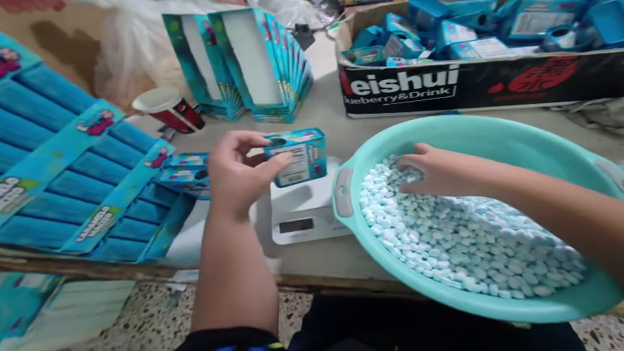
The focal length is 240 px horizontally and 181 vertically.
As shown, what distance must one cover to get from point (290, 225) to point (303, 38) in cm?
74.4

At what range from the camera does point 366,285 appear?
32.2 cm

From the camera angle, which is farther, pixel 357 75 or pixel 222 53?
pixel 222 53

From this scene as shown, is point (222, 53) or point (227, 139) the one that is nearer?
point (227, 139)

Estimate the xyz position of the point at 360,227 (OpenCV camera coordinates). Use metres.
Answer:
(0.055, 0.076, 0.272)

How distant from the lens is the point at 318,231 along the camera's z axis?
0.367 m

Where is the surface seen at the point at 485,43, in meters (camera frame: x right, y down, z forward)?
(0.283, -0.286, 0.341)

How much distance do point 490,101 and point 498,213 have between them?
28.4 centimetres

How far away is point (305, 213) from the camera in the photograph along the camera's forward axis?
1.273ft

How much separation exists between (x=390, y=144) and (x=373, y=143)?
38 mm

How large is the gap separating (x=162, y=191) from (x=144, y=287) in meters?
1.146

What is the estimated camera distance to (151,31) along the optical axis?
0.560 m

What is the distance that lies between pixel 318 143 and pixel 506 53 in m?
0.352

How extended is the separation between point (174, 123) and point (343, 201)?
1.548 feet

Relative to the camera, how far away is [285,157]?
284 millimetres

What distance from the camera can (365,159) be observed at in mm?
323

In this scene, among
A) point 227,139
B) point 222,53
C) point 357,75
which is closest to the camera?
point 227,139

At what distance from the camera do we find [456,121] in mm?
317

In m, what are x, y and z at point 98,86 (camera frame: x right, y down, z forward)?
(-0.561, -0.316, 0.677)

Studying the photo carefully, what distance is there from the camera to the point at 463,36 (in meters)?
0.393

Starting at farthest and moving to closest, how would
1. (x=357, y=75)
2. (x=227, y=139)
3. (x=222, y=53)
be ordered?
(x=222, y=53)
(x=357, y=75)
(x=227, y=139)

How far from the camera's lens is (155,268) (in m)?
0.424

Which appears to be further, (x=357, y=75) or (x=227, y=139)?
(x=357, y=75)
